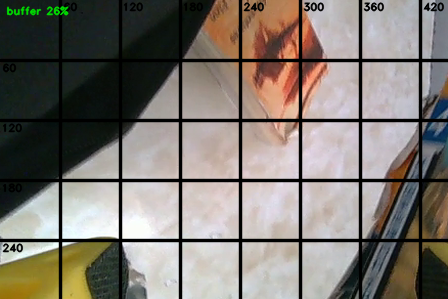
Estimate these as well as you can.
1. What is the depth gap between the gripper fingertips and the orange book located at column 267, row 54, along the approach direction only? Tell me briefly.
Approx. 9.7 inches.
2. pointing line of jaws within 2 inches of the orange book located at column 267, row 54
yes
